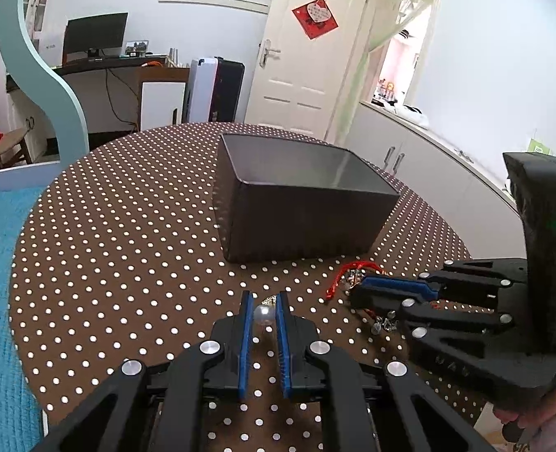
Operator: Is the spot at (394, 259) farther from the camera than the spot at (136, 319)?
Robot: Yes.
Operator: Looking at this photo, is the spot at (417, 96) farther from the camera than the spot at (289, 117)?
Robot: No.
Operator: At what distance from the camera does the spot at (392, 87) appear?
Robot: 404.5 centimeters.
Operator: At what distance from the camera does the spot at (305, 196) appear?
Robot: 16.9 centimeters.
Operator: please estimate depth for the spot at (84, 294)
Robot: 12.7 centimeters.
